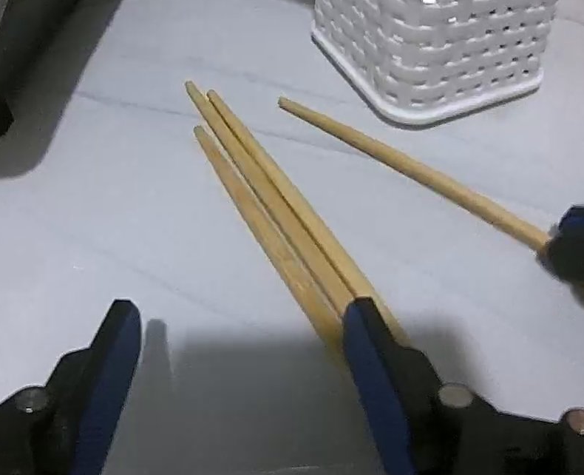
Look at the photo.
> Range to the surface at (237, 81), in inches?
The surface at (237, 81) sits about 8.5 inches away.
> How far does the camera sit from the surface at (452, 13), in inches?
Somewhere near 5.7 inches.
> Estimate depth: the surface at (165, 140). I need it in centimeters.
Depth: 19.4 centimeters.
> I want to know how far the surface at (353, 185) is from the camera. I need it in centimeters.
About 17.3 centimeters from the camera.
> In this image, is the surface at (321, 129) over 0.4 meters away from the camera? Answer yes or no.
no
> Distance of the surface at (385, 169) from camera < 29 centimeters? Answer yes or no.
yes
